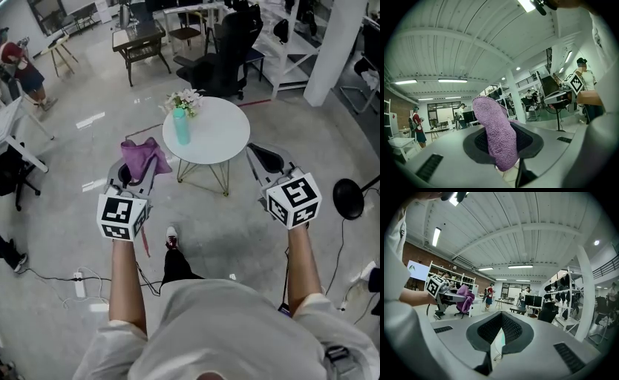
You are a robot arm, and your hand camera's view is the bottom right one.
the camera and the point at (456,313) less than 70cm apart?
No.

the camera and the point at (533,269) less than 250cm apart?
No.

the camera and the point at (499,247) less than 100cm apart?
No.

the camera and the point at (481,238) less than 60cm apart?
No.

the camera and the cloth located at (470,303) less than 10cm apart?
No.

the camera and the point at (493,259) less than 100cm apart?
No.

